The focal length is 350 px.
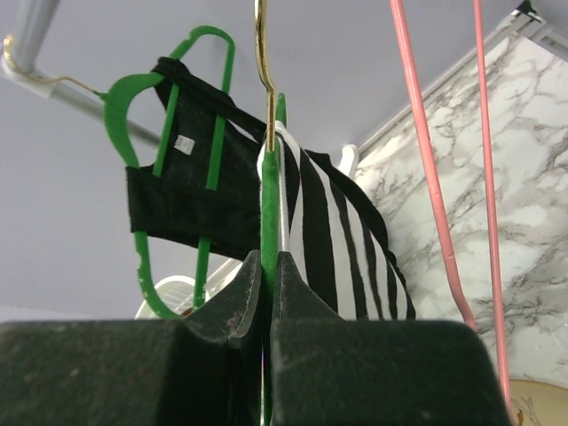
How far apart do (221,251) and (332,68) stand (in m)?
0.39

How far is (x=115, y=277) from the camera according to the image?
2.835ft

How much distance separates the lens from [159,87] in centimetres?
40.0

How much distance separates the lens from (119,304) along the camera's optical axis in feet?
3.13

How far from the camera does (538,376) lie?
1.324 feet

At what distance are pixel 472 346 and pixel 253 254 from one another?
11.1cm

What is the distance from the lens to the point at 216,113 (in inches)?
17.50

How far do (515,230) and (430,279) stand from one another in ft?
0.44

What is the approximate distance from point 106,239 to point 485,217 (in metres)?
0.73

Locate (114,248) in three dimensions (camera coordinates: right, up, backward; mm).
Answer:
(-391, -75, -787)

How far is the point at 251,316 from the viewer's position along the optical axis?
8.1 cm

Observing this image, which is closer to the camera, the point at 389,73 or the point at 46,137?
the point at 46,137

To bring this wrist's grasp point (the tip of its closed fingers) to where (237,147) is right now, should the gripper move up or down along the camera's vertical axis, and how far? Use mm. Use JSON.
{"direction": "up", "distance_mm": 106}

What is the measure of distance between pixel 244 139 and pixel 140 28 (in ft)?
0.71

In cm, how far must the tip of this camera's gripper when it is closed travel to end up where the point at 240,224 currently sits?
24.6

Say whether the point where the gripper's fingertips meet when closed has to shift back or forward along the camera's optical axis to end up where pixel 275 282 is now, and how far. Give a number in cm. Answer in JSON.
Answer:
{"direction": "back", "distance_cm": 4.0}

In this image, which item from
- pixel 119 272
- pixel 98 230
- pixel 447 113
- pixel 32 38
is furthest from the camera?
pixel 119 272

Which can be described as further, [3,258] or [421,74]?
[3,258]

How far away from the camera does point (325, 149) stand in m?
0.73

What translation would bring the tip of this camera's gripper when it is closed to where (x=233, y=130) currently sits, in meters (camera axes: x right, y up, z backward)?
(-0.063, 0.130, -0.308)

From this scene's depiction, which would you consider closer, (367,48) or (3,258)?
(367,48)

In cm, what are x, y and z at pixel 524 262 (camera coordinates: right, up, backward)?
(31.4, -6.2, -45.3)

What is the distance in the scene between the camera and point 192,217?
1.150 feet

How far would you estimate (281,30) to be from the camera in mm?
531

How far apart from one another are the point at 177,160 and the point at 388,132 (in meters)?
0.46

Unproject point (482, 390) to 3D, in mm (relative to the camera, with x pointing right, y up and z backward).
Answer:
(17, -16, -30)

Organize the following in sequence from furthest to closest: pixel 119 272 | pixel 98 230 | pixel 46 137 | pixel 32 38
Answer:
pixel 119 272 → pixel 98 230 → pixel 46 137 → pixel 32 38
